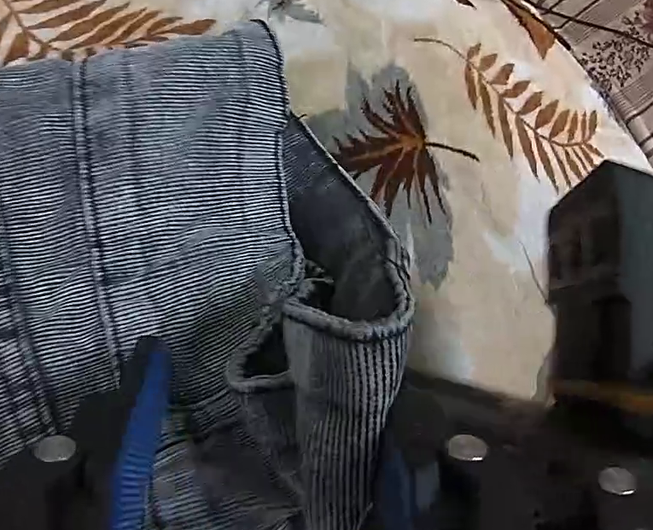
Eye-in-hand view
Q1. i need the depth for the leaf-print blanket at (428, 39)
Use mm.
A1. ~372mm

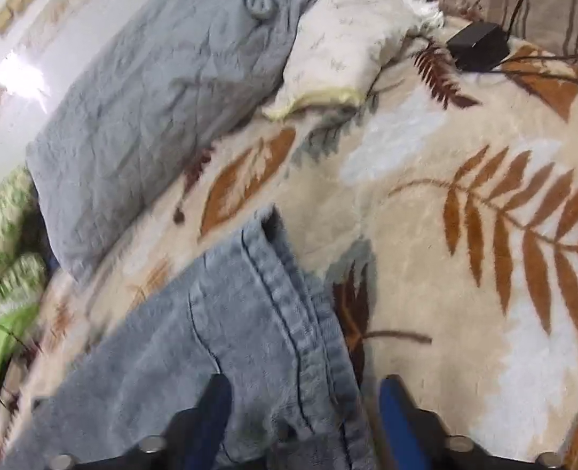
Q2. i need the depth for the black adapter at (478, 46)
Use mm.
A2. ~246mm

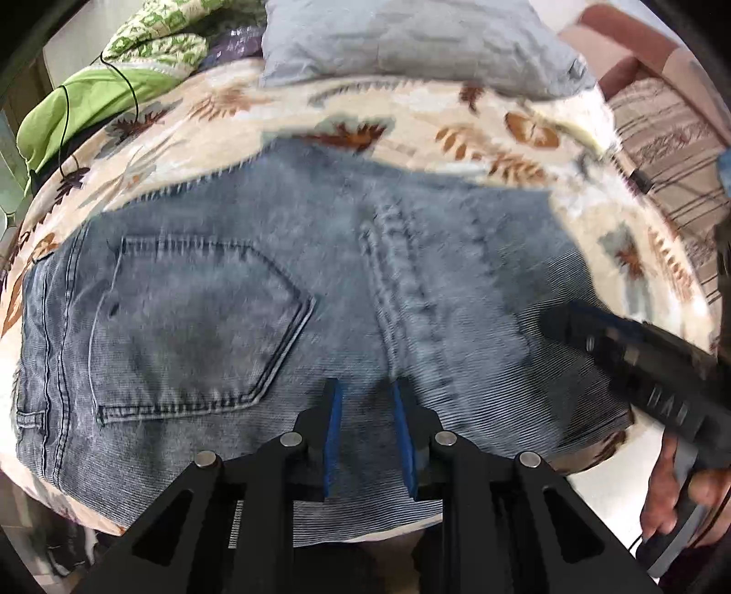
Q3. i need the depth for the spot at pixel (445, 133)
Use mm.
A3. ~270mm

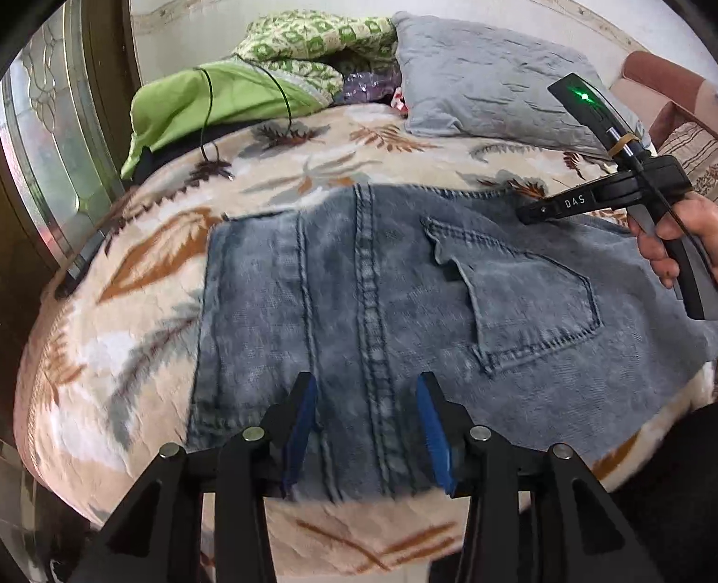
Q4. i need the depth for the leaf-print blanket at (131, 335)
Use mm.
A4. ~167mm

